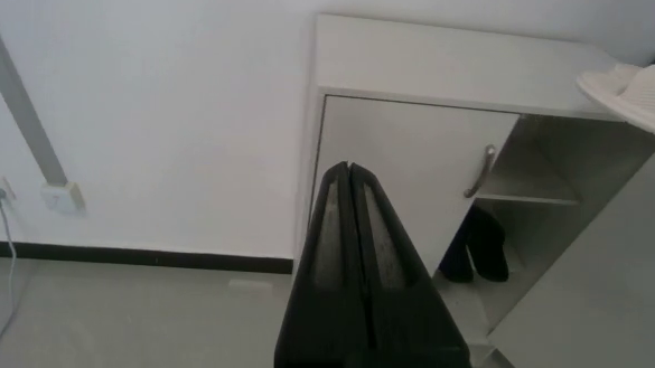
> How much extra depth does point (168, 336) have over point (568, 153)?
about 23.1 centimeters
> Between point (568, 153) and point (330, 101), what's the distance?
about 53.2 centimeters
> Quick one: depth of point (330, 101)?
about 41.3 centimeters
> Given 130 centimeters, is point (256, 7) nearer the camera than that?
yes
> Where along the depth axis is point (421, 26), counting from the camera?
about 62.3 centimeters
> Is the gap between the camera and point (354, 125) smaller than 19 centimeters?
no
